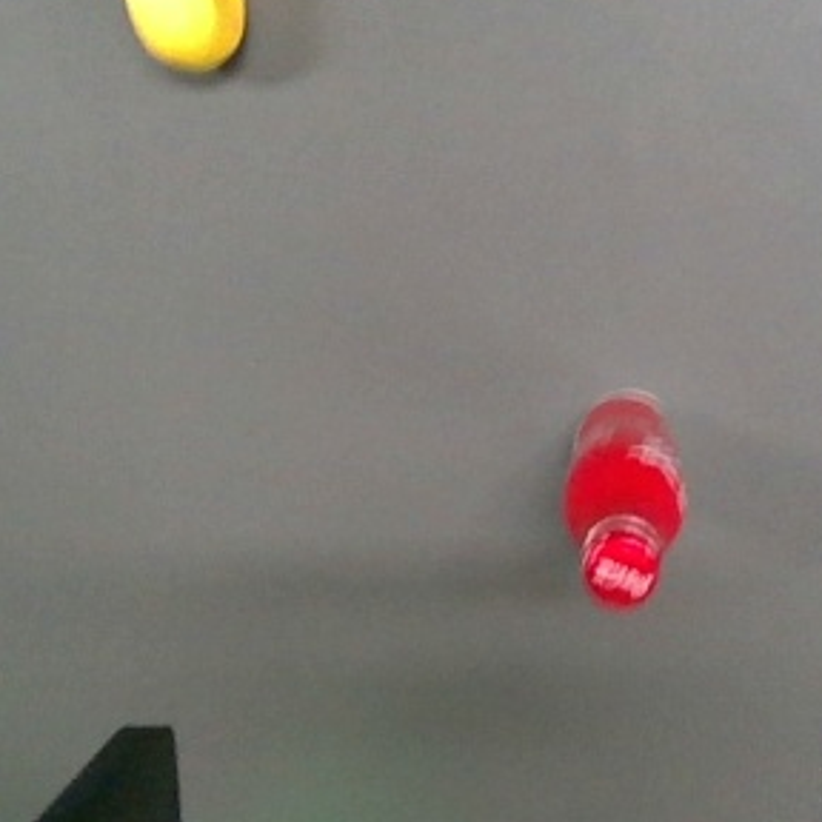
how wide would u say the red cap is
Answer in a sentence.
The red cap is approximately 2.7 cm in width.
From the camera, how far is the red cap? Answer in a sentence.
The distance from the camera to the red cap is 38.9 cm.
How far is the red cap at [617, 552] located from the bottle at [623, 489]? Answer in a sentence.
The distance separating the red cap at [617, 552] and the bottle at [623, 489] is roughly 4.5 cm.
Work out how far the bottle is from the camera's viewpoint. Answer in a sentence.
Along the camera's viewing axis, the bottle is 43.1 cm out.
